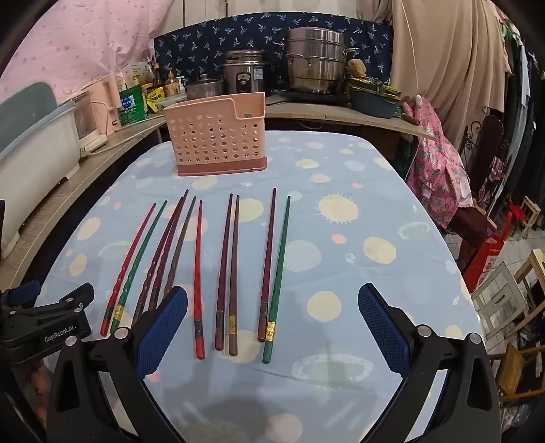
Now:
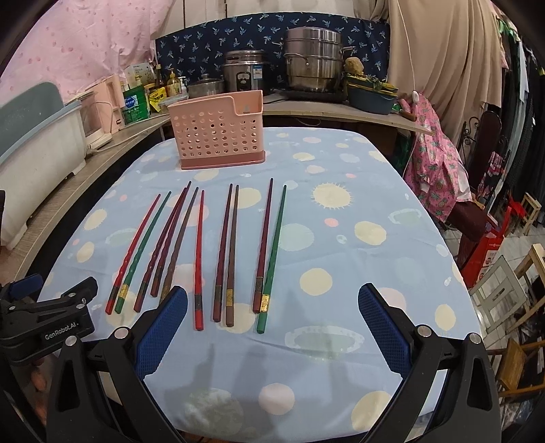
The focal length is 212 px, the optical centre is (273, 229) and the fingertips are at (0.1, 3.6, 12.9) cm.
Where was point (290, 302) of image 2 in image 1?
[297, 328]
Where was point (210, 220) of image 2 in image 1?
[209, 235]
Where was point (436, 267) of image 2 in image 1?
[445, 285]
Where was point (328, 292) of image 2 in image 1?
[337, 318]
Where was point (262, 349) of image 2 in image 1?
[268, 379]
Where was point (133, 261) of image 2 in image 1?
[128, 279]
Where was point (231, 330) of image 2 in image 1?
[235, 360]
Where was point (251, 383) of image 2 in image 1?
[257, 414]
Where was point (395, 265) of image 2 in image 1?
[405, 283]
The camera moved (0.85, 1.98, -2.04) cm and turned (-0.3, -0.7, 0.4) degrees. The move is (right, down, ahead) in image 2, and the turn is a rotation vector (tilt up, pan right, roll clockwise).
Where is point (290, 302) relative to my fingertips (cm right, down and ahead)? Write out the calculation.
In image 1: (297, 328)
Lens distortion: too large to triangulate
Estimated depth ≈ 20.4 cm
Right of the camera ≈ 1.7 cm
Down from the camera ≈ 7.4 cm
From the fingertips = (right, down, depth) − fingertips = (1.7, 7.4, 20.4) − (0.1, 3.6, 12.9) = (1.6, 3.8, 7.5) cm
Is that point where the fingertips would close? no
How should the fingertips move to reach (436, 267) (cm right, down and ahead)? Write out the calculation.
In image 1: (445, 285)
Lens distortion: too large to triangulate
Estimated depth ≈ 21.5 cm
Right of the camera ≈ 21.5 cm
Down from the camera ≈ 5.1 cm
From the fingertips = (right, down, depth) − fingertips = (21.5, 5.1, 21.5) − (0.1, 3.6, 12.9) = (21.4, 1.5, 8.6) cm
Is that point where the fingertips would close? no
